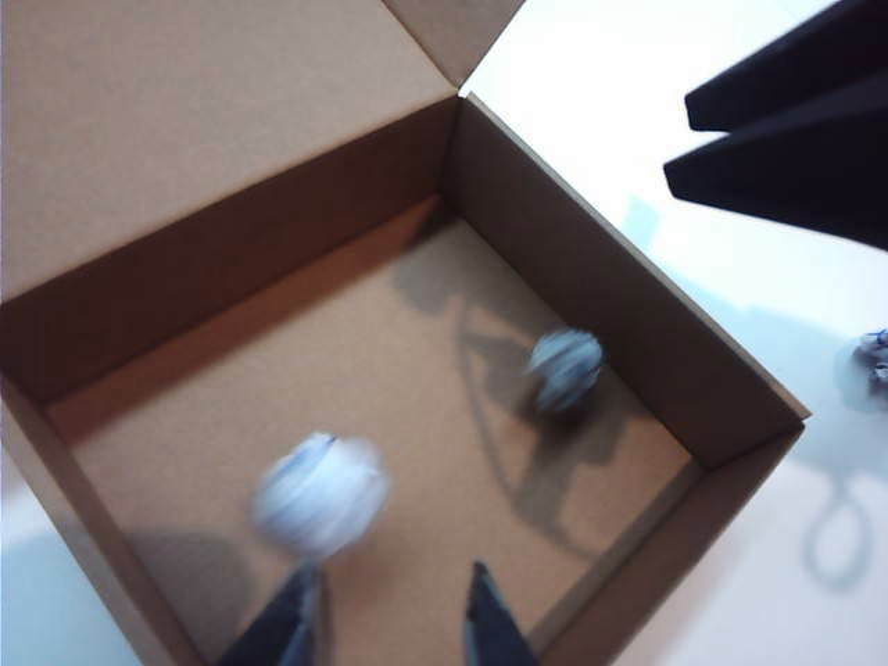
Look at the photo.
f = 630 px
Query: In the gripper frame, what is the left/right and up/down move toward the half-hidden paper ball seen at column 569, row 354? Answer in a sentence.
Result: Move the gripper 54 mm to the right and 51 mm down.
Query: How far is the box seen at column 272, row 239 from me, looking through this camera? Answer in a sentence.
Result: Along the camera's viewing axis, the box seen at column 272, row 239 is 261 mm out.
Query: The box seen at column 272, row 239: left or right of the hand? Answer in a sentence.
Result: In this image, the box seen at column 272, row 239 sits on the gripper's left.
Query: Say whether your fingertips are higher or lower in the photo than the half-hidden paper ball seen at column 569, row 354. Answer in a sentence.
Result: The fingertips are lower in the photo.
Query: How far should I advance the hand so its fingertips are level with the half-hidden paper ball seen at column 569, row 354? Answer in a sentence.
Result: The approach-axis offset between the TCP and the half-hidden paper ball seen at column 569, row 354 is 154 mm.
